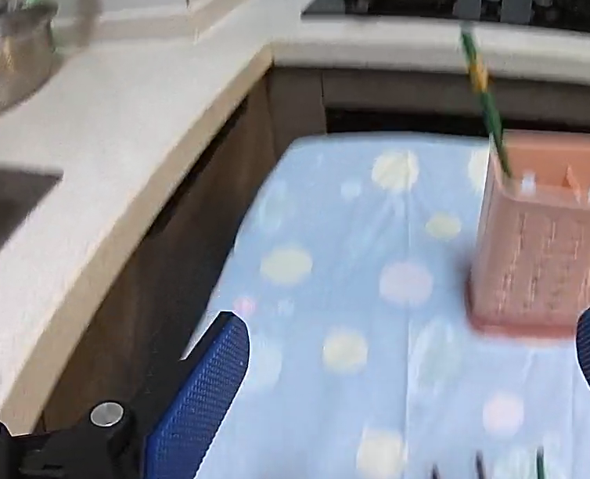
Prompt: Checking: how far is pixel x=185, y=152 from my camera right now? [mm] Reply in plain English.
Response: The photo places pixel x=185, y=152 at a depth of 524 millimetres.

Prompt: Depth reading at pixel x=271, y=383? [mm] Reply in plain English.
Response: Measured from the camera, pixel x=271, y=383 is 350 millimetres away.

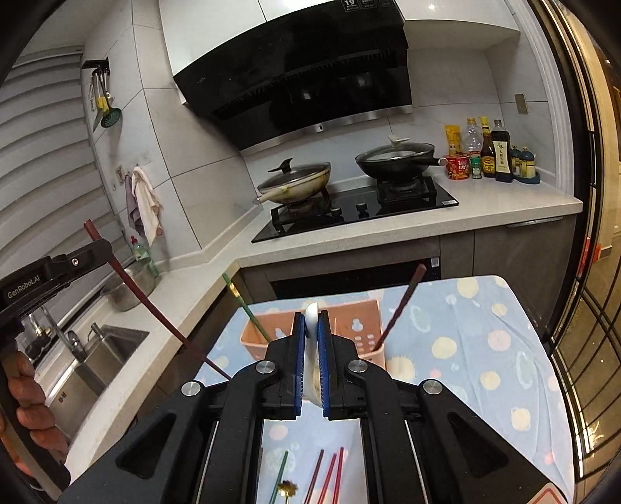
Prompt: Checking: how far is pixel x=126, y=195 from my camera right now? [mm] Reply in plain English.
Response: The photo places pixel x=126, y=195 at a depth of 746 millimetres.

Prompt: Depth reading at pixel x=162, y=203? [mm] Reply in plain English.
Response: Measured from the camera, pixel x=162, y=203 is 783 millimetres away.

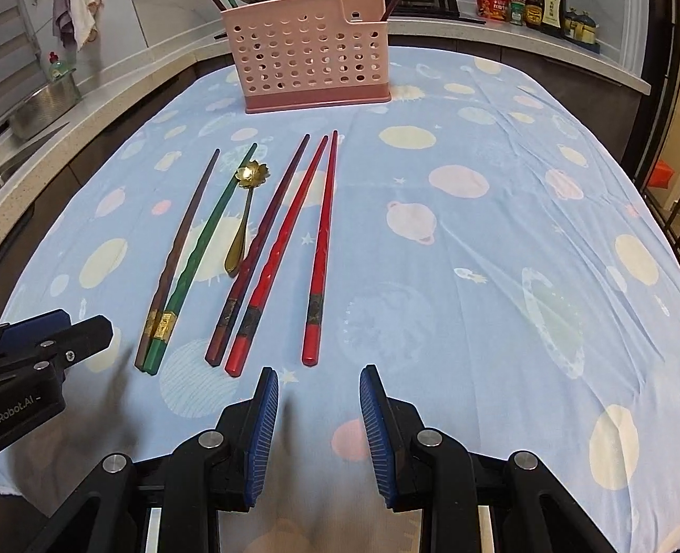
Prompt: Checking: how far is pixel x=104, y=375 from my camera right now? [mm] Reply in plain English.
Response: The photo places pixel x=104, y=375 at a depth of 157 millimetres.

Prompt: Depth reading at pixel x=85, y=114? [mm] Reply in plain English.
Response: Measured from the camera, pixel x=85, y=114 is 416 millimetres away.

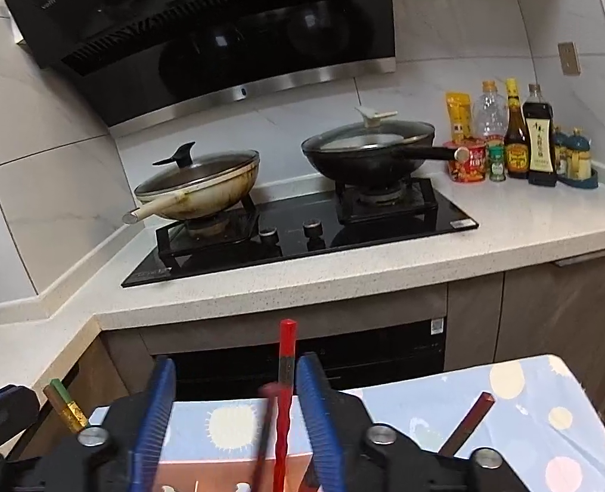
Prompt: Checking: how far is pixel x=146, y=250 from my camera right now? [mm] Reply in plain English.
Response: The photo places pixel x=146, y=250 at a depth of 951 millimetres.

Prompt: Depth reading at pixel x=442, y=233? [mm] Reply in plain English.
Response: Measured from the camera, pixel x=442, y=233 is 689 millimetres away.

